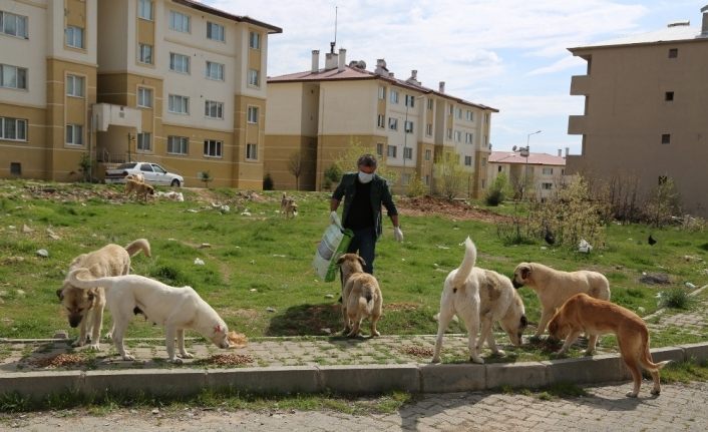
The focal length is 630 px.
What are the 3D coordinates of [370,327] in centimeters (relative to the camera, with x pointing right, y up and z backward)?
(22, -149, -851)

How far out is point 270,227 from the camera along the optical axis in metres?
19.5

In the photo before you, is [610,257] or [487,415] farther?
[610,257]

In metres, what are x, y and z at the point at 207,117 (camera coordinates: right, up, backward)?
(-10.94, 7.31, -47.22)

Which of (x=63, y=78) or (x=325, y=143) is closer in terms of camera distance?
(x=63, y=78)

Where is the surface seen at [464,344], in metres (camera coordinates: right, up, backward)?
(1.41, -1.63, -8.08)

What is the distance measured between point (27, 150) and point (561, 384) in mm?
35745

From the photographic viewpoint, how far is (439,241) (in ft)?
65.2

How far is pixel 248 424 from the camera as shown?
17.8ft

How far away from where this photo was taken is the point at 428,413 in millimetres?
6020

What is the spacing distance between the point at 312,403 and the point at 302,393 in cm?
25

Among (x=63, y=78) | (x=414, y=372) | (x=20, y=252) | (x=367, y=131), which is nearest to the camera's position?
(x=414, y=372)

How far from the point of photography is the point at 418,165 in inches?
2771

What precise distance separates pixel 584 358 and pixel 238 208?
19968 mm

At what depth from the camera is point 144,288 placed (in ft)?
21.5

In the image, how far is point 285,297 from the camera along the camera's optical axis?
1037 centimetres

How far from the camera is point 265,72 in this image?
167ft

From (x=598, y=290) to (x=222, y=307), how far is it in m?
5.37

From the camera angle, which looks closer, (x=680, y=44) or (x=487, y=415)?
(x=487, y=415)

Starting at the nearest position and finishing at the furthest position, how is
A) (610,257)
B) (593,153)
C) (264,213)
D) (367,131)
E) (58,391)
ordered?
(58,391), (610,257), (264,213), (593,153), (367,131)

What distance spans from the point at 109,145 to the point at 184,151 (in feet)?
20.7

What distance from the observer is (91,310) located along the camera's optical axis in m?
6.92

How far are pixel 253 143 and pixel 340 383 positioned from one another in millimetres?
45715
